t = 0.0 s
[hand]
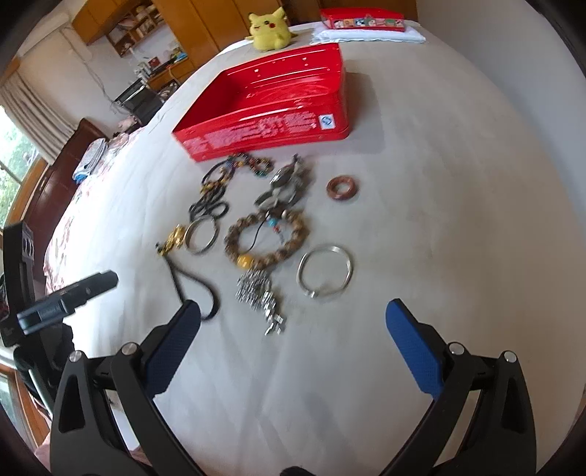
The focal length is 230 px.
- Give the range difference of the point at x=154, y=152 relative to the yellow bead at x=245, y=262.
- 20.7cm
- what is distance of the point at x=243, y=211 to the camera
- 24.9cm
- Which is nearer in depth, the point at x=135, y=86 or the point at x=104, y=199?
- the point at x=104, y=199
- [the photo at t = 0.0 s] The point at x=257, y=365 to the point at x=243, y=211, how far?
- 16.3cm
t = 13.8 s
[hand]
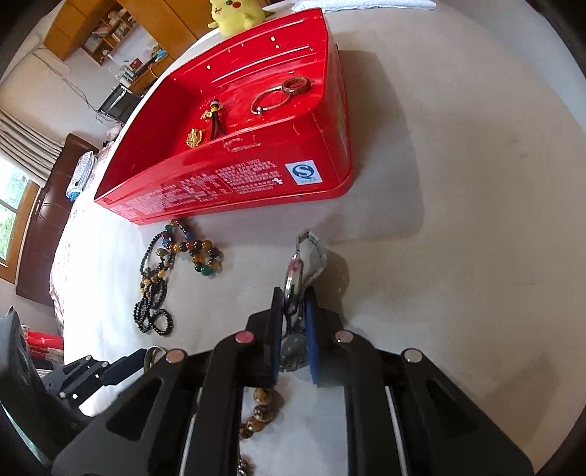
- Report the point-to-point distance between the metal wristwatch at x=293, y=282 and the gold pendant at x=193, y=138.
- 21.3cm
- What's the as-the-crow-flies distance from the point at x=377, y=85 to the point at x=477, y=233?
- 15.4cm
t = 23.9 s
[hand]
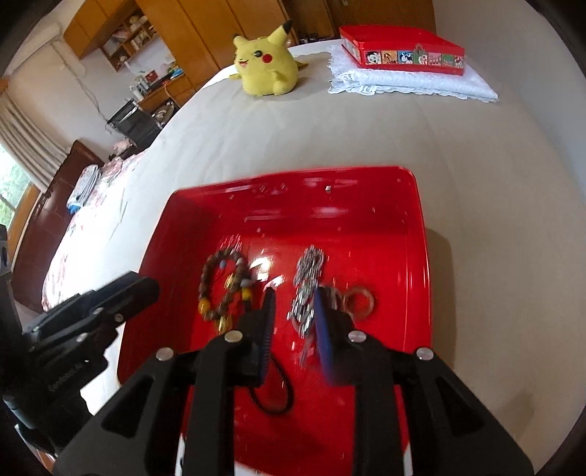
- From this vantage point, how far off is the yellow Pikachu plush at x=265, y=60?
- 32.0cm
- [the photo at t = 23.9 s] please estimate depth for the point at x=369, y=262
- 19.5cm
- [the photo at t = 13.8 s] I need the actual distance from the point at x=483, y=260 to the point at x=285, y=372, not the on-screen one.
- 13.2cm
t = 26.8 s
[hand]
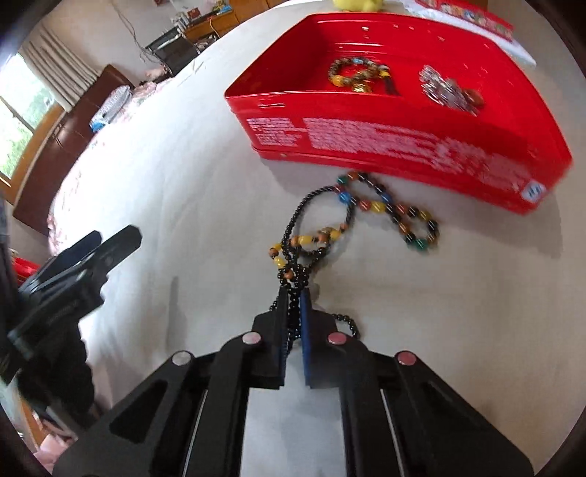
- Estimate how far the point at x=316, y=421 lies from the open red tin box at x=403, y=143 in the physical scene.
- 17.1cm
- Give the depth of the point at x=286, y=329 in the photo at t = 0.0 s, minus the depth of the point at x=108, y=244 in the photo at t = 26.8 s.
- 6.0cm
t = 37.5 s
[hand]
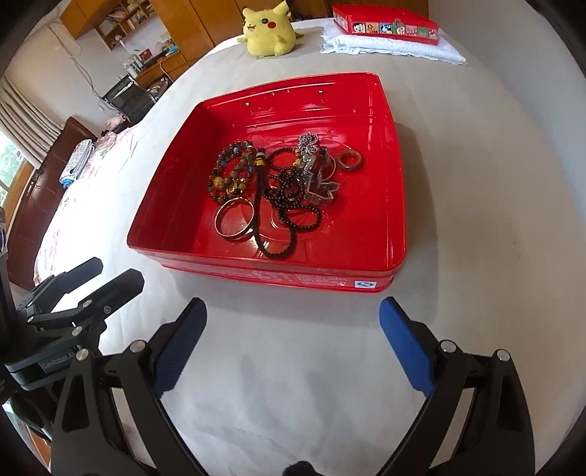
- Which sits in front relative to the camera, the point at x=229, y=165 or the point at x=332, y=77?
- the point at x=332, y=77
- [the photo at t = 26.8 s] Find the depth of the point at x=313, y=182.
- 16.1cm
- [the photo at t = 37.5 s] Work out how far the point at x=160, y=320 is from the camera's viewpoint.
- 21.5cm
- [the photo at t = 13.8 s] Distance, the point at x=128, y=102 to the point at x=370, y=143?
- 249.3cm
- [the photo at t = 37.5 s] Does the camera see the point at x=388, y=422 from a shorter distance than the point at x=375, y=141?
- yes
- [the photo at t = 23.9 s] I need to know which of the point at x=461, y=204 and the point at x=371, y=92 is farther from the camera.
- the point at x=371, y=92
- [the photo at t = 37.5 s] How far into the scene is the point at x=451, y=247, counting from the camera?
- 16.9cm
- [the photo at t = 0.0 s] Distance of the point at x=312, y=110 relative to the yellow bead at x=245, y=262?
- 17.9cm
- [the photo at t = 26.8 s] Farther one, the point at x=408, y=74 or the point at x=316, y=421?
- the point at x=408, y=74
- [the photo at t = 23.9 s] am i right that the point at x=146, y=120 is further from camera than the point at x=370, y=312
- yes
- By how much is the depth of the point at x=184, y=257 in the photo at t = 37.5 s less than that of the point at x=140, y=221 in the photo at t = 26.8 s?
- 4.3cm
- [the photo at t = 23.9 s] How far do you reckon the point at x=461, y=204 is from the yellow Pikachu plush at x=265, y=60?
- 39.9cm
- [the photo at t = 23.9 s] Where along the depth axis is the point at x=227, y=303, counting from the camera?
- 20.3cm
